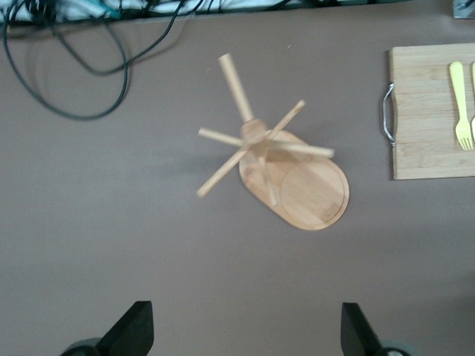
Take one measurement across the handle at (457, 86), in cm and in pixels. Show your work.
Real size: about 9.8 cm
Endpoints: (455, 62), (460, 117)
Apparent size = sqrt((460 - 455)^2 + (117 - 62)^2) = 55 px
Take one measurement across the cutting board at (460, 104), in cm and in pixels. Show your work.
Real size: about 23.8 cm
Endpoints: (458, 43), (463, 176)
Apparent size = sqrt((463 - 458)^2 + (176 - 43)^2) = 133 px
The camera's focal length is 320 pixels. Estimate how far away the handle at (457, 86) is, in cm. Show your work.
Depth = focal length * real size / apparent size = 320 * 9.8 / 55 = 57.0 cm
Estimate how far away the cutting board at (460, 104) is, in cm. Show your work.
Depth = focal length * real size / apparent size = 320 * 23.8 / 133 = 57.3 cm
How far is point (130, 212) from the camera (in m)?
0.604
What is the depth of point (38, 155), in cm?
59.9
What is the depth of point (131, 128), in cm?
59.6
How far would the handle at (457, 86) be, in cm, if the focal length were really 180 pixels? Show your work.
Depth = focal length * real size / apparent size = 180 * 9.8 / 55 = 32.1 cm
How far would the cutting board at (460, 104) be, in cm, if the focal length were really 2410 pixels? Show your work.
Depth = focal length * real size / apparent size = 2410 * 23.8 / 133 = 431.3 cm
